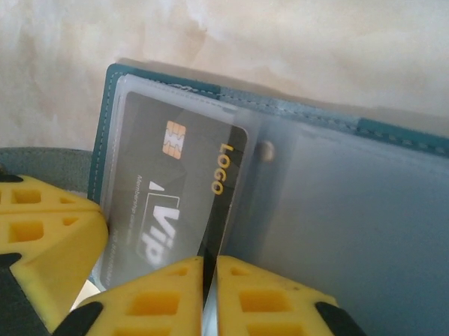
The gripper's remaining advance to be level with the black card is 18 millimeters.
In the gripper frame, the vertical correction needed to align with the card holder seen at (339, 204) is 32 millimeters up.
From the hand camera's perspective, the black card is offset from the gripper centerline by 24 millimeters up.
Aligning the TCP with the card holder seen at (339, 204) requires a shift to the right.
Relative to my fingers, the black card is on my left.
